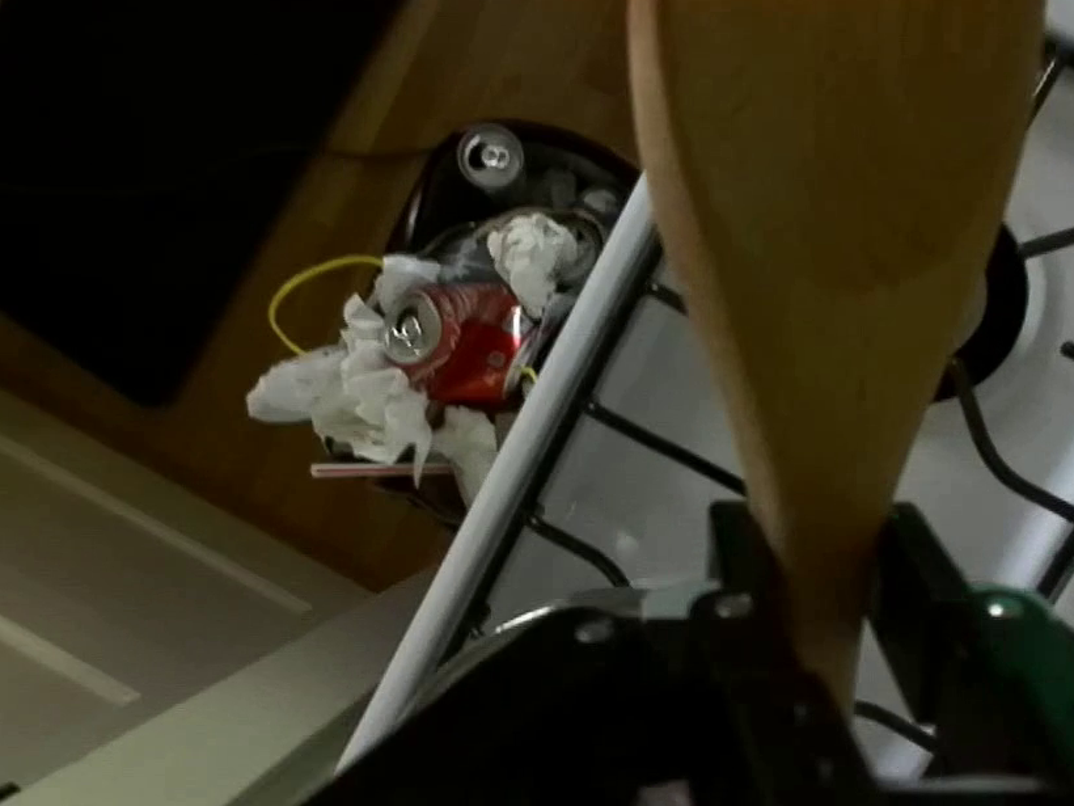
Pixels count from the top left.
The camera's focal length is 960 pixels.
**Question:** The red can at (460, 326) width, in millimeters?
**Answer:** 97 millimeters or so.

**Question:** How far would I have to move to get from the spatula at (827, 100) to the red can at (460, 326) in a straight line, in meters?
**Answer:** 0.610 meters

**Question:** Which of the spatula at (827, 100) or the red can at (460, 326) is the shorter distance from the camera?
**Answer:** The spatula sits closer.

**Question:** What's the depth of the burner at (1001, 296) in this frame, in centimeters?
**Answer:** 43.5 centimeters from the camera.

